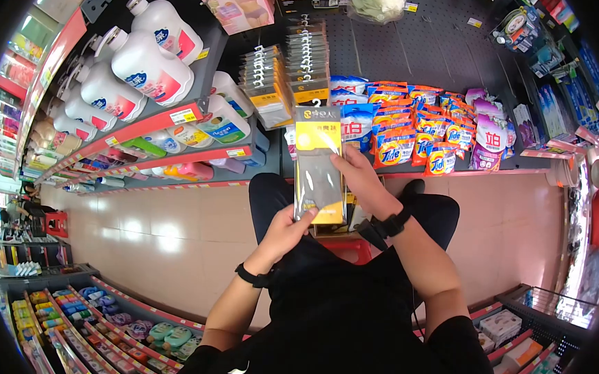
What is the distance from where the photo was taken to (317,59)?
0.454m

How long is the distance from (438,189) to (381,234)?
0.975 m

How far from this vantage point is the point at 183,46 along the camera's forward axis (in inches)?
12.32

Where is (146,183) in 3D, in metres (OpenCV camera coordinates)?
(-1.105, -0.023, 1.244)

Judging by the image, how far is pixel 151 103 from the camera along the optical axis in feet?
1.197

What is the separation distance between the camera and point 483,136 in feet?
2.453

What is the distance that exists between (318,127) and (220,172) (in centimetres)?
74.6

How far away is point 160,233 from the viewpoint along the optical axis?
1362mm

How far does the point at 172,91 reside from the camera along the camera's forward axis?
31.3 cm

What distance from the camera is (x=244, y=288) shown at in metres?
0.361

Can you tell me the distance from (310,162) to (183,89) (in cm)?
29.5

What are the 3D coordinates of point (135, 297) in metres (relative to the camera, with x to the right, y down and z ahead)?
(-1.224, 0.825, 1.063)

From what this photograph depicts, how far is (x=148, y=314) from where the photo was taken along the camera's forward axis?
3.575ft

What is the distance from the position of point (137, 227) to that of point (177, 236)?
43.5cm

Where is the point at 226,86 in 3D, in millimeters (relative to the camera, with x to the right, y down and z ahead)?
(-183, -252, 467)

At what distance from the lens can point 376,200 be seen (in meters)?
0.352

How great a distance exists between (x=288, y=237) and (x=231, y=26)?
1.601 ft
